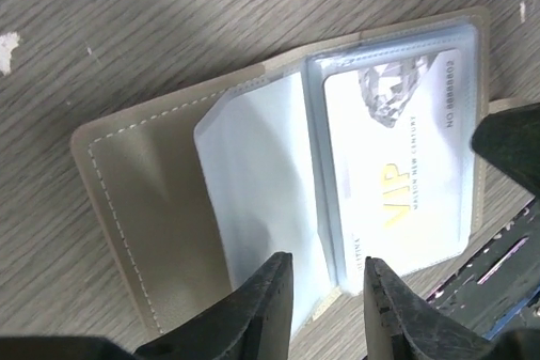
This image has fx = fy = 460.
fingertip plane to the whitish credit card = 1.8 in
left/right shift for the whitish credit card = Right 1.1 in
